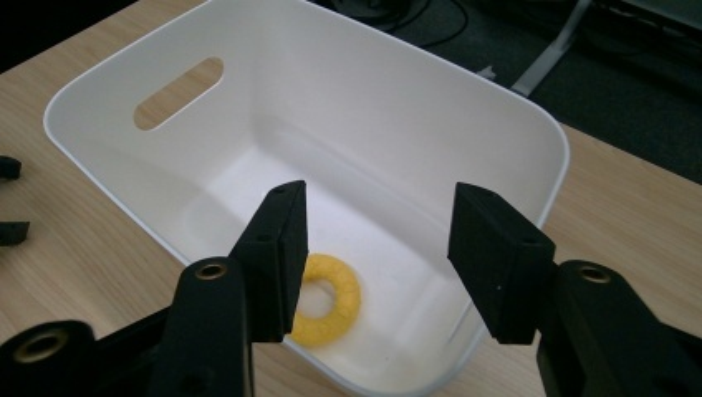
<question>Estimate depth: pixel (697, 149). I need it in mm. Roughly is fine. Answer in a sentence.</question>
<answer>Pixel (697, 149) sits 1158 mm from the camera.</answer>
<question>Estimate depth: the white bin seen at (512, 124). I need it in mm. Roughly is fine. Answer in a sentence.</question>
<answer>The white bin seen at (512, 124) sits 217 mm from the camera.</answer>
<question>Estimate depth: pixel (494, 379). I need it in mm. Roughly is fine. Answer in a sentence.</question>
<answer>Pixel (494, 379) sits 261 mm from the camera.</answer>
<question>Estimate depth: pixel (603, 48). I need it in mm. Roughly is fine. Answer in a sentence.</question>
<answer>Pixel (603, 48) sits 1416 mm from the camera.</answer>
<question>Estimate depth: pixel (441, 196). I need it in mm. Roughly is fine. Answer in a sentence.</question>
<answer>Pixel (441, 196) sits 303 mm from the camera.</answer>
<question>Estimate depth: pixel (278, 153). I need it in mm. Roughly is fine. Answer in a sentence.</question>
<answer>Pixel (278, 153) sits 364 mm from the camera.</answer>
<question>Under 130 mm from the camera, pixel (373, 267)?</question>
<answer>No</answer>
